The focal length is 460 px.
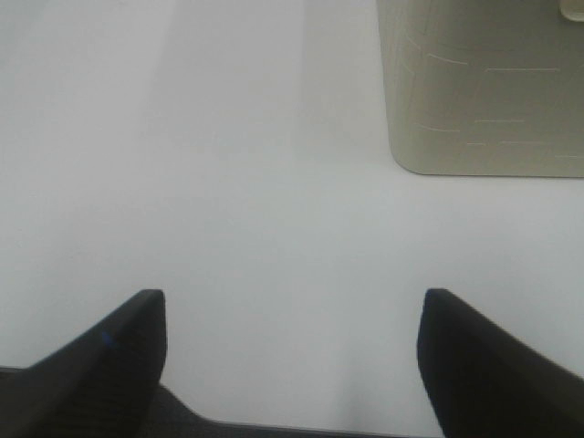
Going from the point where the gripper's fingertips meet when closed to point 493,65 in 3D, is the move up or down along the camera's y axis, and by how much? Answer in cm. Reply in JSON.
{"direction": "up", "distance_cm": 12.2}

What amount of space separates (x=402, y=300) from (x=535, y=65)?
18.3cm

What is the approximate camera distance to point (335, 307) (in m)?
0.34

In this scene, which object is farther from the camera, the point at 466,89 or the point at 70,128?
the point at 70,128

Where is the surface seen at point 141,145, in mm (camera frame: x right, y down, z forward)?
(-140, -54, 428)

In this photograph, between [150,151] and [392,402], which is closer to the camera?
[392,402]

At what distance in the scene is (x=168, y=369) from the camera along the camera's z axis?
31.7 centimetres

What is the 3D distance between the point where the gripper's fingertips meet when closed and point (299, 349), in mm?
215

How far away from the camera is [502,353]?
0.09 meters

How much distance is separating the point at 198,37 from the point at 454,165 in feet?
1.03

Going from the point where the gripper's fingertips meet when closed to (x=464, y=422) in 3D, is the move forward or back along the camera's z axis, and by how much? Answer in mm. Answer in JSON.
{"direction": "back", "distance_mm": 24}

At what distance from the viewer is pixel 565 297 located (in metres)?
0.34

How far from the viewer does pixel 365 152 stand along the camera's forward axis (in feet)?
1.38

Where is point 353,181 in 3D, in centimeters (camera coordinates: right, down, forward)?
(5.4, -2.0, 40.3)

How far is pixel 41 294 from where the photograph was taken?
0.35m

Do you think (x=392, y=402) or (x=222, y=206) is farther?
(x=222, y=206)

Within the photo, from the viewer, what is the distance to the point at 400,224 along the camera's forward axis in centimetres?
37.8

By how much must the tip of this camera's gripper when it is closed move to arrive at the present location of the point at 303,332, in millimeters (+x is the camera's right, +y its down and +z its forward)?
(8, 62, 209)

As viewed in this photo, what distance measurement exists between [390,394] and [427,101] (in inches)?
8.19

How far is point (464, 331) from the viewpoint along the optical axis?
95 mm

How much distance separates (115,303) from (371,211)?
0.705ft

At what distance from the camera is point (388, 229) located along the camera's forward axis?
0.38m

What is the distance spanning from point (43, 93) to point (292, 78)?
25.4 centimetres

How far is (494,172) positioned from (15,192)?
41.5cm

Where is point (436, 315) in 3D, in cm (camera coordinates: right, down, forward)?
(3.4, 2.6, 10.8)
